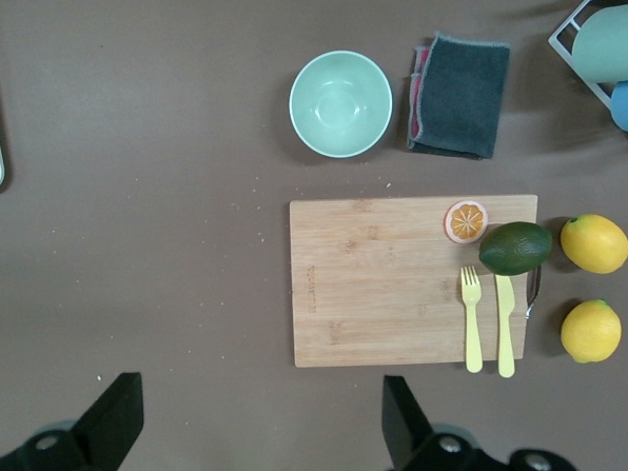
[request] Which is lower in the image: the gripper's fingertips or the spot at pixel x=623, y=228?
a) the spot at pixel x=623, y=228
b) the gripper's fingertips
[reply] b)
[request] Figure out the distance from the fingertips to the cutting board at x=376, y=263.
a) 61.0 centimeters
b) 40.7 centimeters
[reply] b)
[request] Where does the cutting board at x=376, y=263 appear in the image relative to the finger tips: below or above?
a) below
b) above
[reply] b)
